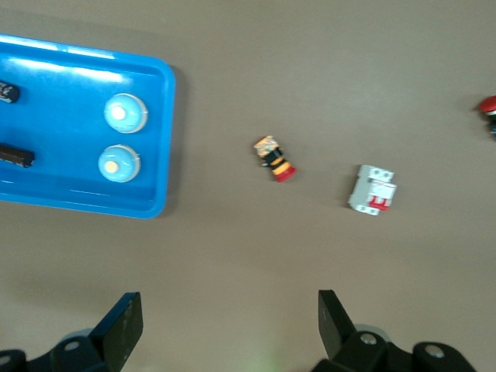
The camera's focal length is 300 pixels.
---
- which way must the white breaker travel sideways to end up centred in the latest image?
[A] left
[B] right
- [A] left
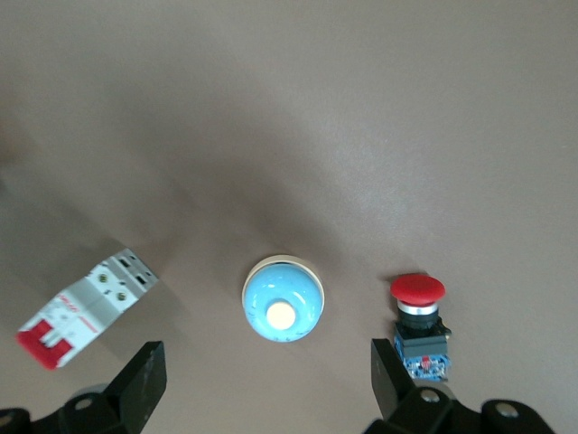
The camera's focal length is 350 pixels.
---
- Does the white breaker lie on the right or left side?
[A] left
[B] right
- [A] left
